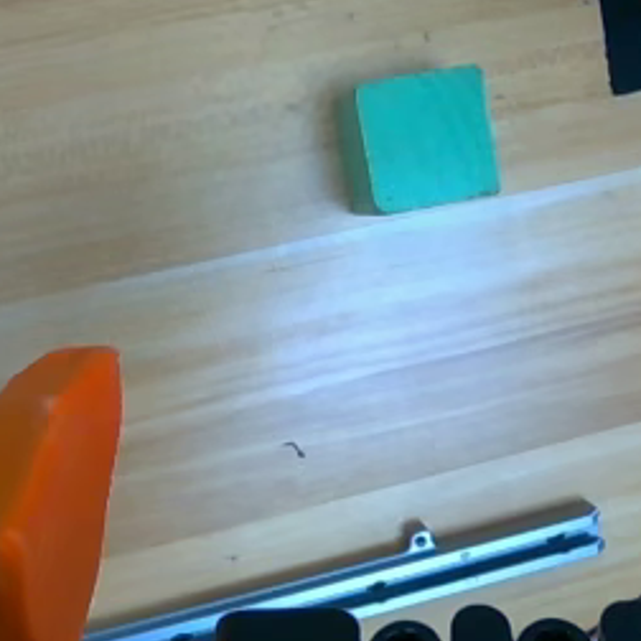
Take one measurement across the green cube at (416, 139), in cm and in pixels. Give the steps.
Actual span ~ 3.8 cm
Opposite edges: (406, 78), (427, 203)
Apparent span = sqrt((427 - 406)**2 + (203 - 78)**2) = 127 px
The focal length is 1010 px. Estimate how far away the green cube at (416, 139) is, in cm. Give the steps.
Distance = focal length * actual span / apparent span = 1010 * 3.8 / 127 = 30.2 cm
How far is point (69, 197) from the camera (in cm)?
32.6
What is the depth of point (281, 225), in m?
0.339
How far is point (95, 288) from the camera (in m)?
0.330
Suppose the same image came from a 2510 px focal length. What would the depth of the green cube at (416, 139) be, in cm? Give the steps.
Distance = focal length * actual span / apparent span = 2510 * 3.8 / 127 = 75.1 cm
